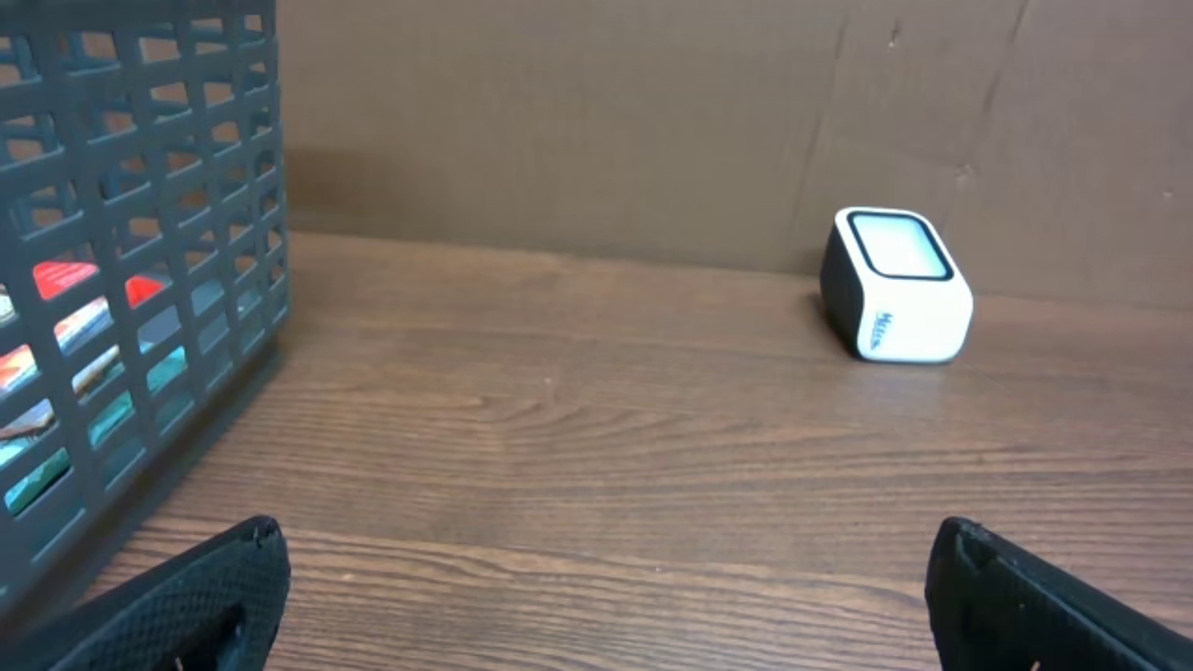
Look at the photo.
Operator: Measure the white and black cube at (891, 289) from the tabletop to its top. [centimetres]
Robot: roughly 8.7 centimetres
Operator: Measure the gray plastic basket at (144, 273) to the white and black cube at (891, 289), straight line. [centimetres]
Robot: roughly 47.5 centimetres
